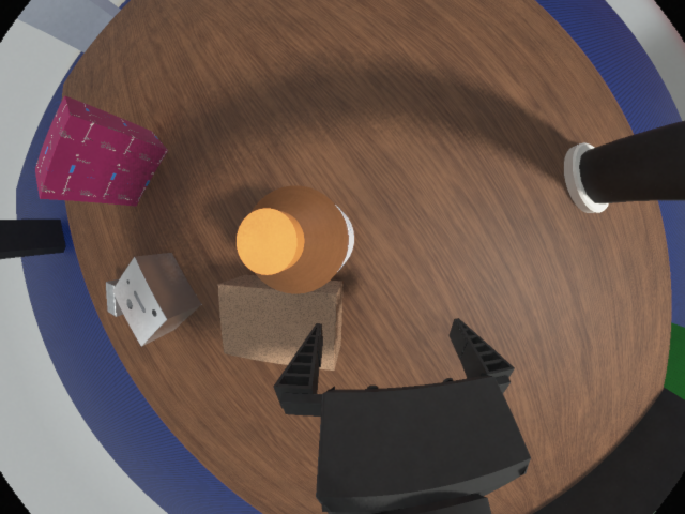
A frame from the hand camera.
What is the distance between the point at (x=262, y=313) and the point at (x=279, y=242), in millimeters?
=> 112mm
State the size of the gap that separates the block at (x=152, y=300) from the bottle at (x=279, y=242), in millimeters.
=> 134mm
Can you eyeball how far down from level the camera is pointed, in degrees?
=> 83°
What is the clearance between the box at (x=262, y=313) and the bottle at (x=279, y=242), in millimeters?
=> 8mm
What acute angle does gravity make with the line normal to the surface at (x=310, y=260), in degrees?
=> 53°
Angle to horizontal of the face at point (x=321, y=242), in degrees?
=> 53°
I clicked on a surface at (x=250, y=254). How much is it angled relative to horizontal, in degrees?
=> 0°
